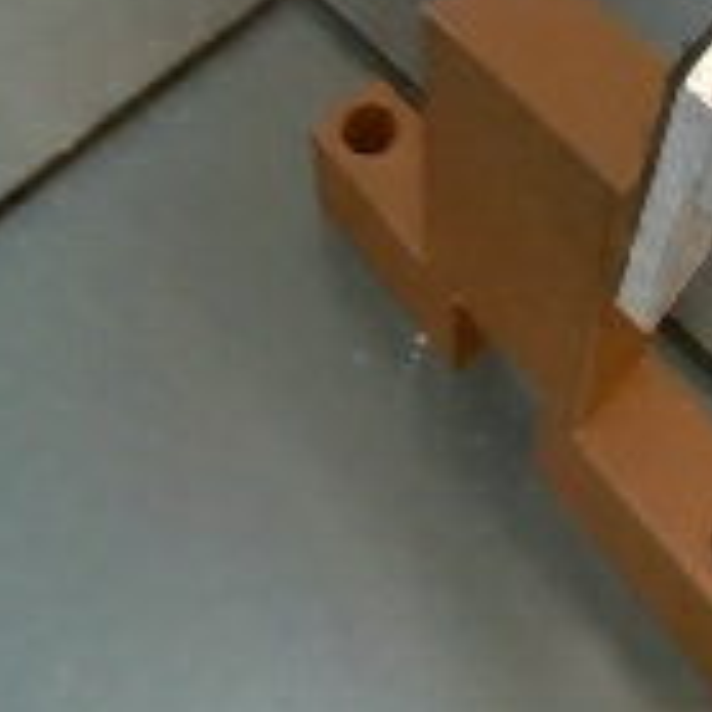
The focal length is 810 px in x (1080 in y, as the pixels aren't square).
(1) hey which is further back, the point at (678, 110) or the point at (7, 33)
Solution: the point at (7, 33)
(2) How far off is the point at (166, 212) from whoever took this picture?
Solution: 29.8 cm
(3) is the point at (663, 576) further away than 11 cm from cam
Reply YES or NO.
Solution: YES
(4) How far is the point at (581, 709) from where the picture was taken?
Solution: 21.0 cm
